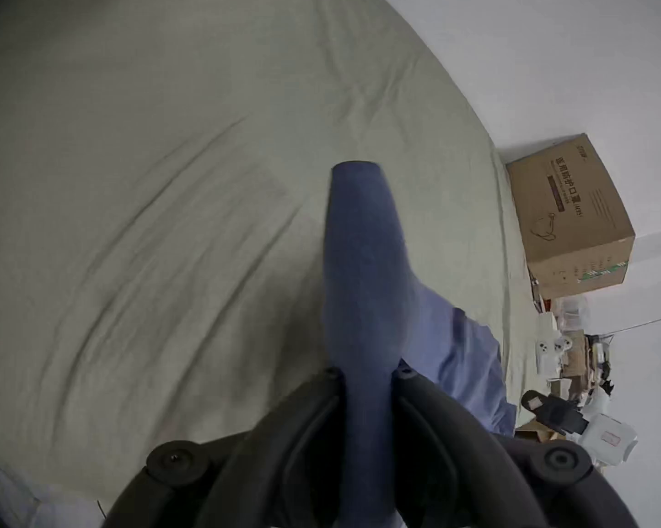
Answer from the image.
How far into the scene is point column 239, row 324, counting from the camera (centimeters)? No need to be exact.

16cm

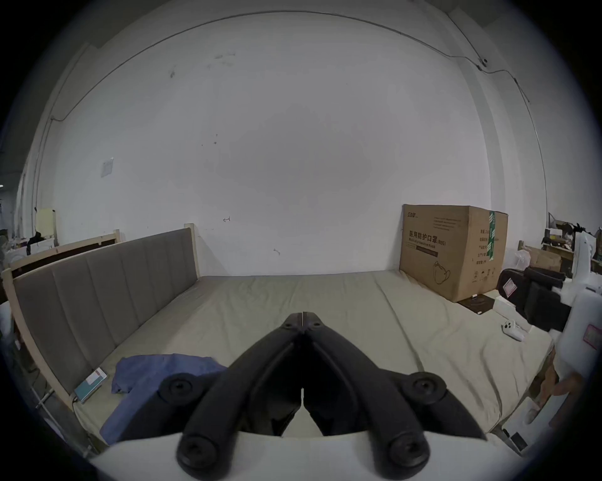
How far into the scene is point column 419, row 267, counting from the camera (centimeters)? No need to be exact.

100cm

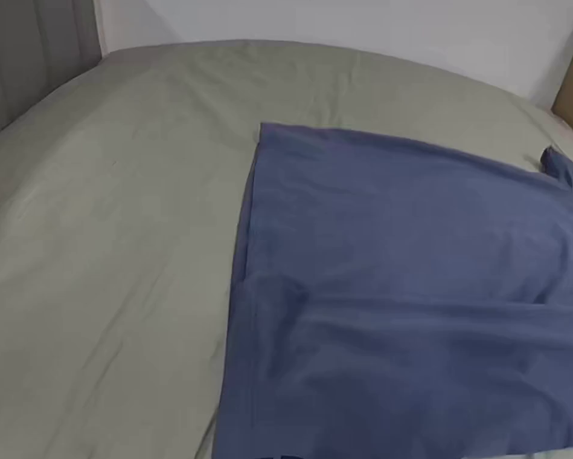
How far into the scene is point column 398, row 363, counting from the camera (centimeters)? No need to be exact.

19cm

